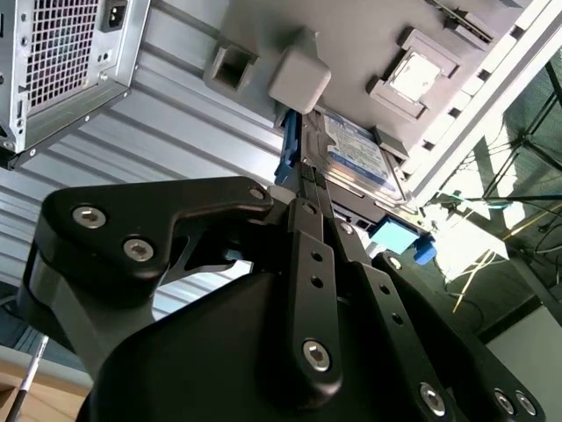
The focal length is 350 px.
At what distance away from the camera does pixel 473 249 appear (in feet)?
4.705

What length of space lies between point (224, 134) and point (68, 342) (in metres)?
0.309

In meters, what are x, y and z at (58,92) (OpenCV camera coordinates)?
(-0.159, -0.084, 0.247)

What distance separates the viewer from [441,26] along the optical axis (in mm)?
294

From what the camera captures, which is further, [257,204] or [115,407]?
[257,204]

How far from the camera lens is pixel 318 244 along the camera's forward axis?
0.332 ft

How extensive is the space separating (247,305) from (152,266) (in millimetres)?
22

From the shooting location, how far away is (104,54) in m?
0.294

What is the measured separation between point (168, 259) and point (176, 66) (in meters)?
0.307

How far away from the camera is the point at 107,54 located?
296mm

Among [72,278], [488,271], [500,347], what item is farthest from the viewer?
[500,347]

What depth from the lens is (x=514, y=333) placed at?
163.3 cm

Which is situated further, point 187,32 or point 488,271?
point 488,271

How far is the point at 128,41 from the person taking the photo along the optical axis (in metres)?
0.310

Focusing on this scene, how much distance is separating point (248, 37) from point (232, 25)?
0.055 ft

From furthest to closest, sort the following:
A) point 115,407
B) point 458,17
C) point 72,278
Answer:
point 458,17 → point 72,278 → point 115,407

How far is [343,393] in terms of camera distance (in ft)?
0.222

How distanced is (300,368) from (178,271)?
0.050m

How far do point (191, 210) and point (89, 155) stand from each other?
36.1 centimetres

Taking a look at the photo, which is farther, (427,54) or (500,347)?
(500,347)

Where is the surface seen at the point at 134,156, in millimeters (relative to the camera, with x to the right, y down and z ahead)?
(-163, -59, 389)

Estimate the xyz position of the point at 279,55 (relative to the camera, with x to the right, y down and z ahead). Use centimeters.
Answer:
(0.0, -14.1, 31.8)

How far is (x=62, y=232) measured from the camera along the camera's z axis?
68 mm
